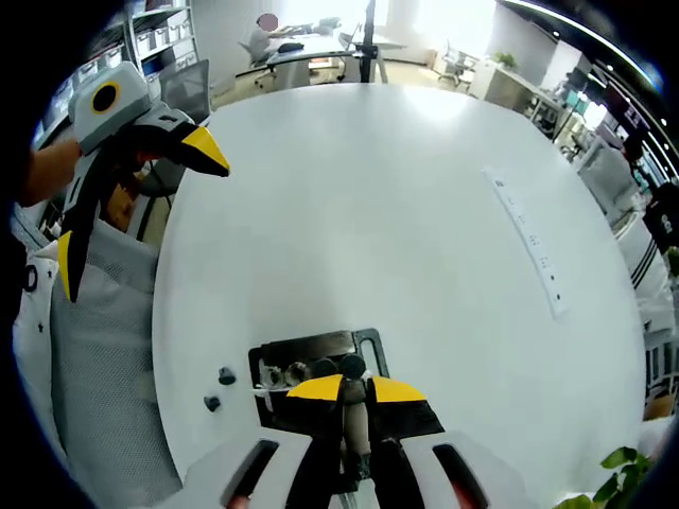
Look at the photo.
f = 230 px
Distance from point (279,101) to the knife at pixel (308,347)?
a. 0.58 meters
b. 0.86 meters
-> a
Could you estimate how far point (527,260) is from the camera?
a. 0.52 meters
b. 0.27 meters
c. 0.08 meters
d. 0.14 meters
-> b
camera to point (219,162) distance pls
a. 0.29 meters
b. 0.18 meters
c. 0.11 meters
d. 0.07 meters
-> c
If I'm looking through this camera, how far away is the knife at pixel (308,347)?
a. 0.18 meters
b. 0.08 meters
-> a
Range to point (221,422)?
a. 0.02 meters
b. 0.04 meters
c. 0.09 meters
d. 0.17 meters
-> d
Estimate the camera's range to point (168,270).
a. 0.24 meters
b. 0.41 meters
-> a
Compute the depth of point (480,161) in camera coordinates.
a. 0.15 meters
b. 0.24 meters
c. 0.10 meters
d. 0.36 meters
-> d
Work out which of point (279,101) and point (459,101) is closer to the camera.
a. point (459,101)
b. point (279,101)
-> b
